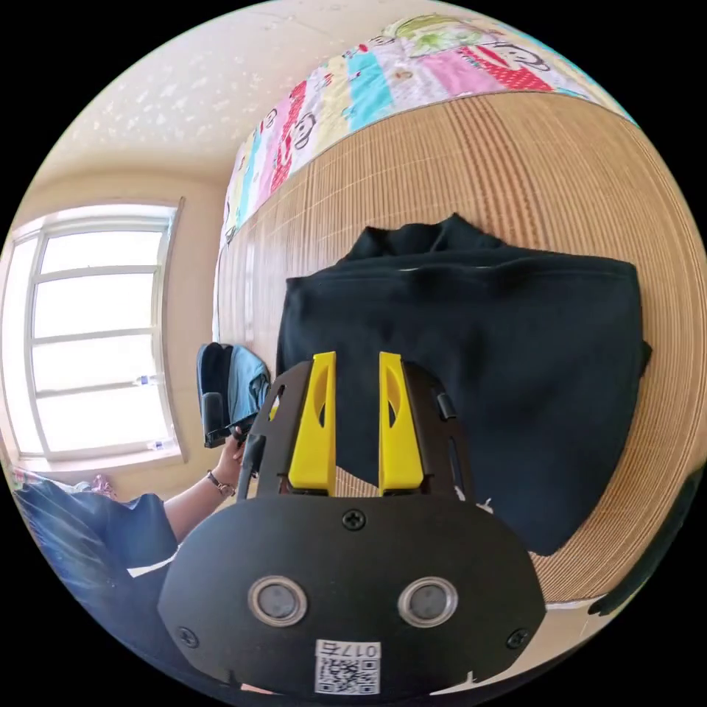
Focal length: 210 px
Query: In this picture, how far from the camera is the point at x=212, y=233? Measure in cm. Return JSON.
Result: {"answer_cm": 113.0}
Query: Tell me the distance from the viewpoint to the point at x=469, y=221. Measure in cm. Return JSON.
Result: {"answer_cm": 18.5}
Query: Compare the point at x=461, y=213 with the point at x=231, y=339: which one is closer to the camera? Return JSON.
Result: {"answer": "point at x=461, y=213"}
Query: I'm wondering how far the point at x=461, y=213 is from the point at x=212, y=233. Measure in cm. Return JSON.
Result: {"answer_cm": 166.5}
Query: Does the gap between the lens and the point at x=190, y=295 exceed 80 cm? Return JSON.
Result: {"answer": true}
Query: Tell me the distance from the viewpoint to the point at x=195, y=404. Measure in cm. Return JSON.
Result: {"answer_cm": 123.5}
